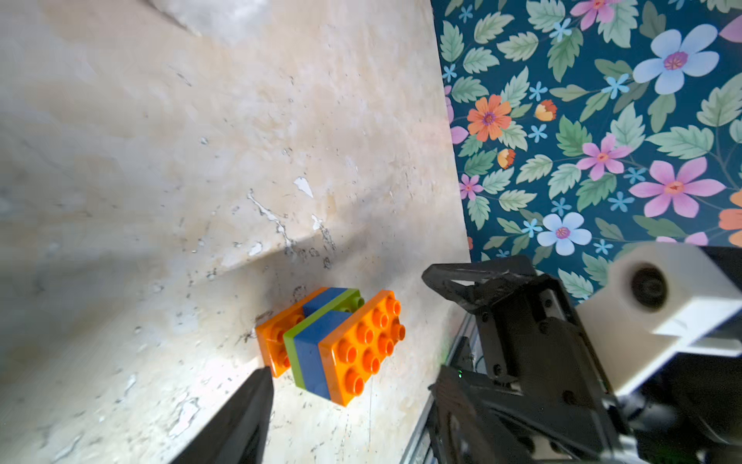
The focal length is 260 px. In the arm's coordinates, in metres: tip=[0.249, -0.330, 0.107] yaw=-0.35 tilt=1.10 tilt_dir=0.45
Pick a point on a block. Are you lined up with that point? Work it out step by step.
Block: pixel (356, 347)
Going straight down, the gripper lands at: (226, 350)
Gap right in the image ~ 0.029 m
Gap up in the image ~ 0.005 m
Image right, in the arm's axes = (cos(yaw), sin(yaw)) = (cos(-0.35), sin(-0.35)) = (0.939, -0.343)
Image up, in the arm's axes = (-sin(yaw), cos(yaw)) = (0.343, 0.939)
Move = gap right * image right + gap up * image up = 0.029 * (0.939, -0.343) + 0.005 * (0.343, 0.939) = (0.029, -0.005) m
Goal = tip + move = (0.249, -0.330) + (0.029, -0.005) = (0.278, -0.335) m
Distance to move = sqrt(0.029**2 + (-0.005)**2) = 0.029 m
Lined up (within 0.02 m)? 0.029 >= 0.02, so no
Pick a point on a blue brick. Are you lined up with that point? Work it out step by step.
Blue brick: pixel (325, 324)
Going straight down, the gripper lands at: (226, 350)
Gap right in the image ~ 0.030 m
Gap up in the image ~ 0.014 m
Image right, in the arm's axes = (cos(yaw), sin(yaw)) = (cos(-0.35), sin(-0.35)) = (0.939, -0.343)
Image up, in the arm's axes = (-sin(yaw), cos(yaw)) = (0.343, 0.939)
Move = gap right * image right + gap up * image up = 0.030 * (0.939, -0.343) + 0.014 * (0.343, 0.939) = (0.033, 0.003) m
Goal = tip + move = (0.249, -0.330) + (0.033, 0.003) = (0.282, -0.327) m
Distance to move = sqrt(0.033**2 + 0.003**2) = 0.033 m
Lined up (within 0.02 m)? 0.033 >= 0.02, so no
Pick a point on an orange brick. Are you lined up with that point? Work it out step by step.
Orange brick: pixel (271, 331)
Going straight down, the gripper lands at: (226, 350)
Gap right in the image ~ 0.022 m
Gap up in the image ~ 0.009 m
Image right, in the arm's axes = (cos(yaw), sin(yaw)) = (cos(-0.35), sin(-0.35)) = (0.939, -0.343)
Image up, in the arm's axes = (-sin(yaw), cos(yaw)) = (0.343, 0.939)
Move = gap right * image right + gap up * image up = 0.022 * (0.939, -0.343) + 0.009 * (0.343, 0.939) = (0.024, 0.001) m
Goal = tip + move = (0.249, -0.330) + (0.024, 0.001) = (0.273, -0.329) m
Distance to move = sqrt(0.024**2 + 0.001**2) = 0.024 m
Lined up (within 0.02 m)? 0.024 >= 0.02, so no
